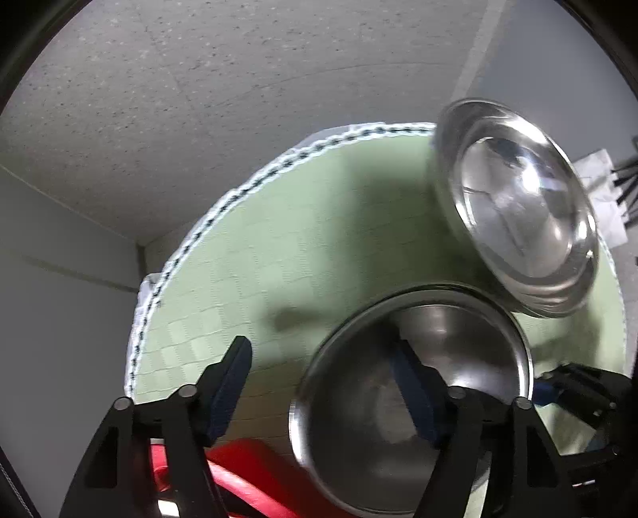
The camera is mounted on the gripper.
**Question:** Distance from point (263, 291) to the speckled floor located at (239, 99)? Report lengths in centimeters. A rough figure will do.
**Answer:** 75

**Question:** depth of point (117, 331)
Report lengths in centimeters. A rough figure will do.
**Answer:** 83

**Question:** Where along the depth axis is the speckled floor located at (239, 99), counting from the camera? Report lengths in centimeters. A rough figure will do.
**Answer:** 61

**Question:** What distance separates the round green mat located at (299, 247) from the camera? Report lengths in centimeters. A rough figure will do.
**Answer:** 17

**Question:** What depth would a depth sensor at the camera report for point (160, 111)? Report lengths in centimeters. A rough figure will do.
**Answer:** 51

**Question:** How far is point (360, 82) from where the picture was taken? Report lengths in centimeters. A rough figure will do.
**Answer:** 65

**Question:** Point (194, 413) — depth? Report lengths in centimeters. A rough figure will do.
**Answer:** 6

**Question:** At what distance from the camera does point (263, 291) appear? Report lengths in centimeters. A rough figure will do.
**Answer:** 17

